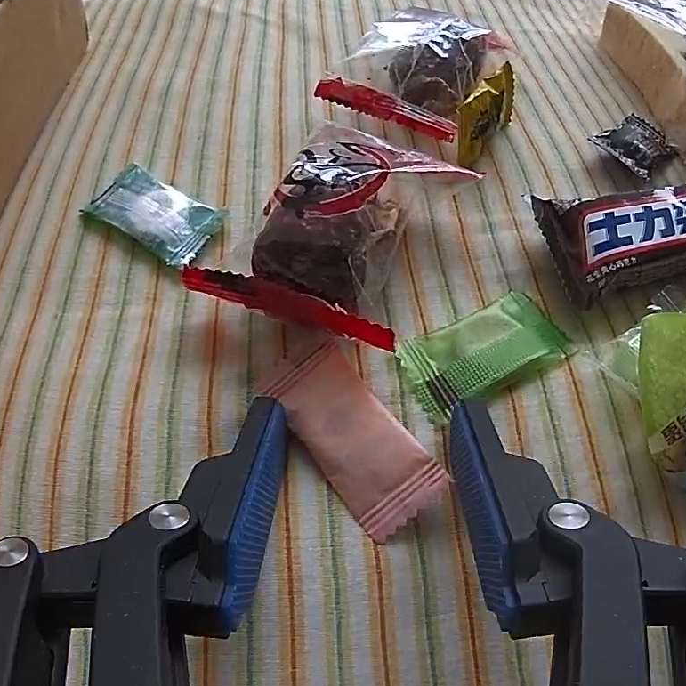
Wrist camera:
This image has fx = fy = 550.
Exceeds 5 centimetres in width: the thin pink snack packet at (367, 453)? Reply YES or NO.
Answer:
NO
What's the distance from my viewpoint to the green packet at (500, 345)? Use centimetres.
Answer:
13.7 centimetres
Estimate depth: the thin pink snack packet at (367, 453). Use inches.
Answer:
4.6 inches
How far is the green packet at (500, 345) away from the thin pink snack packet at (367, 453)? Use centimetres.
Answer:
4.5 centimetres
